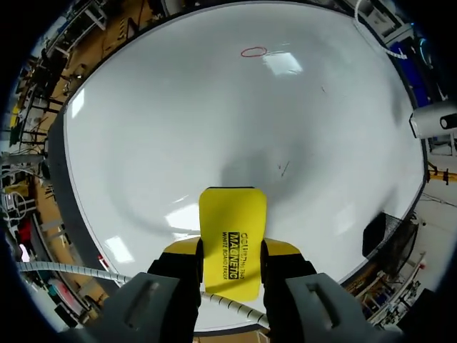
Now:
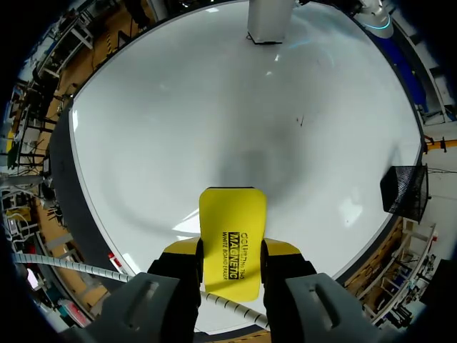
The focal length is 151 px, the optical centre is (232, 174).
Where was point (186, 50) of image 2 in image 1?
[171, 66]
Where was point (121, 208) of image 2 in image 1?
[108, 223]
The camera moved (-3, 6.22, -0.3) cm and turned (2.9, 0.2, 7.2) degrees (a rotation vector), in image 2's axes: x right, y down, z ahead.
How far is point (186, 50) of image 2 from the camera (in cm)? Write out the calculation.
Same point in image 1: (171, 66)
Lens distortion: too large to triangulate
Estimated depth: about 16.3 cm
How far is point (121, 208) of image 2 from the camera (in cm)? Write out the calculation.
Same point in image 1: (108, 223)
Lens distortion: too large to triangulate
Estimated depth: about 16.7 cm
